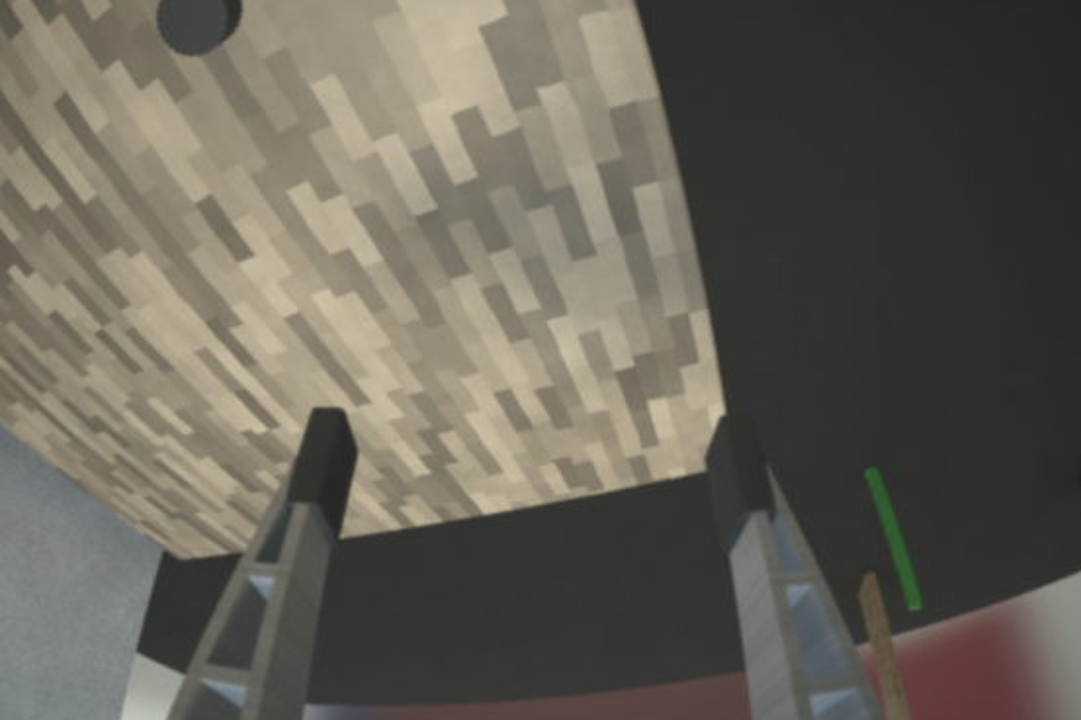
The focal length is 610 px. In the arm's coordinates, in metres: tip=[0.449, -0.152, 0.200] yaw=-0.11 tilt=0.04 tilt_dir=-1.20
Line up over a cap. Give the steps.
Cap: at (198, 14)
Spot straight below the gripper: (531, 126)
Error right in the image ~ -0.142 m
Error up in the image ~ 0.073 m
Image right, in the arm's axes = (cos(yaw), sin(yaw)) = (cos(-0.11), sin(-0.11)) = (0.994, -0.110)
Image up, in the arm's axes = (-sin(yaw), cos(yaw)) = (0.110, 0.994)
Move = error right * image right + error up * image up = -0.142 * (0.994, -0.110) + 0.073 * (0.110, 0.994) = (-0.133, 0.088) m
Goal = tip + move = (0.449, -0.152) + (-0.133, 0.088) = (0.316, -0.064) m
Length of the move = sqrt((-0.133)**2 + 0.088**2) = 0.159 m
Lined up before the move (within 0.02 m)? 0.159 >= 0.02, so no
